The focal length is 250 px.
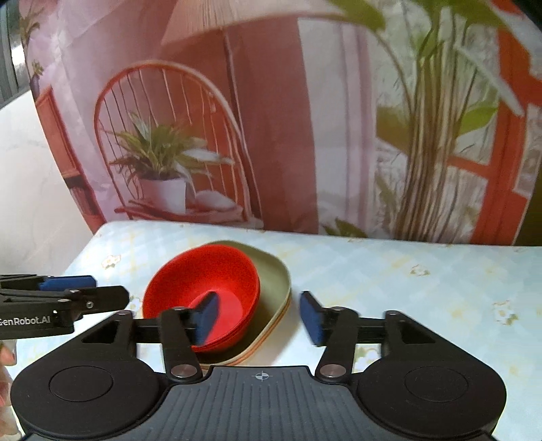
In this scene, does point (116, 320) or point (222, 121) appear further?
point (222, 121)

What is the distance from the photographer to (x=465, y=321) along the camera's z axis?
0.210 meters

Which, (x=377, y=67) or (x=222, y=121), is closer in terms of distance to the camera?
(x=377, y=67)

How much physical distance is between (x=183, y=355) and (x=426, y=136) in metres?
0.372

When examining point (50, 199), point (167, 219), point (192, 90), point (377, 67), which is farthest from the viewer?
point (50, 199)

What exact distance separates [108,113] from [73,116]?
0.566ft

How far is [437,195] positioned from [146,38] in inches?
21.64

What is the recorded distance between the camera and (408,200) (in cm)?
35.2

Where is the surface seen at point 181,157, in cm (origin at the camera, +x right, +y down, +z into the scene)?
(-15.2, -15.5, 45.8)

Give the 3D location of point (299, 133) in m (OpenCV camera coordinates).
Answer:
(0.058, -0.156, 0.355)

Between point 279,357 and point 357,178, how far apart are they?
282 mm

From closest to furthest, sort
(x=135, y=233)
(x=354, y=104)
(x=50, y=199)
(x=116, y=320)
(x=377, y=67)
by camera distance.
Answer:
(x=116, y=320) → (x=377, y=67) → (x=354, y=104) → (x=135, y=233) → (x=50, y=199)

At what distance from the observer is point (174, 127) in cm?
41.9

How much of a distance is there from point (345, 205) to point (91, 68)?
606 mm

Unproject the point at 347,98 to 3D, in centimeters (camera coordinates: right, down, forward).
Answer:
(11.8, -18.9, 29.3)

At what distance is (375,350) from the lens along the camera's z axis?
0.220 m

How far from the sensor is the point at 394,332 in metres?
0.071

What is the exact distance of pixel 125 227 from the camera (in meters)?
0.508

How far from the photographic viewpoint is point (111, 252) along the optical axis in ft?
1.432

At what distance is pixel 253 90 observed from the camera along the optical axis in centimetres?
33.0

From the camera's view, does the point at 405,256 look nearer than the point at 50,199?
Yes

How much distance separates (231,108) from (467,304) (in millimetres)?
433

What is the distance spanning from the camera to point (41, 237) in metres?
0.776
